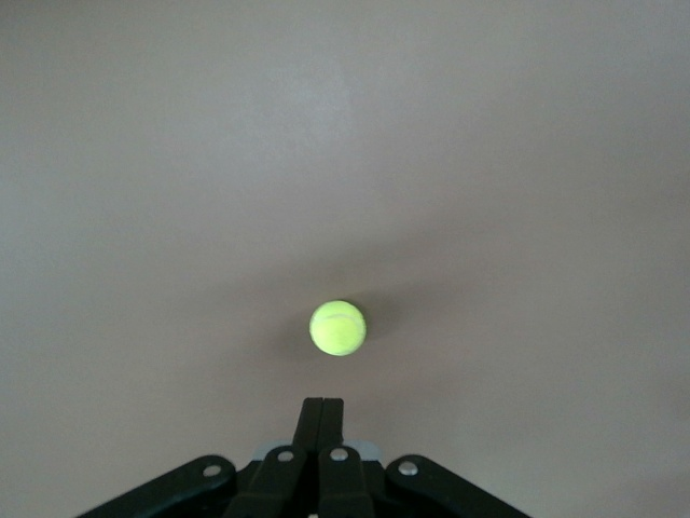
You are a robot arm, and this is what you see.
Of the two, pixel (64, 498) and pixel (451, 150), which is closest to the camera?
pixel (451, 150)

depth of pixel (263, 262)
48.7 cm

Measure pixel (263, 262) to pixel (437, 258), straight line.
20.3 cm

How far away does pixel (155, 276) sit from the point where this was shot?
48.5 cm

Along the viewing direction, how far away is pixel (205, 232)?
47.5 cm

